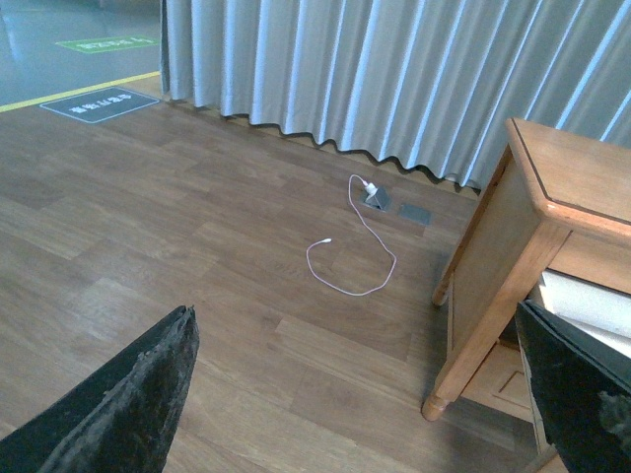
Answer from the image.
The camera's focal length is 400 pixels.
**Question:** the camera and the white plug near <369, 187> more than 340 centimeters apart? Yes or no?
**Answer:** No

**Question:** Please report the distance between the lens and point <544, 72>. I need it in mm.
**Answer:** 1403 millimeters

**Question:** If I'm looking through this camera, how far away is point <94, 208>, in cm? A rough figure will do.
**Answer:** 117 centimeters

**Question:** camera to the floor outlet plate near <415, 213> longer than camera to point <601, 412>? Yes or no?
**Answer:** Yes

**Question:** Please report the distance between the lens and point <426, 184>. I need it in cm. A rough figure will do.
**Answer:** 179 centimeters

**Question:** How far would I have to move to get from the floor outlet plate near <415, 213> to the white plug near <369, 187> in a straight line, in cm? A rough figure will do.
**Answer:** 21 centimeters

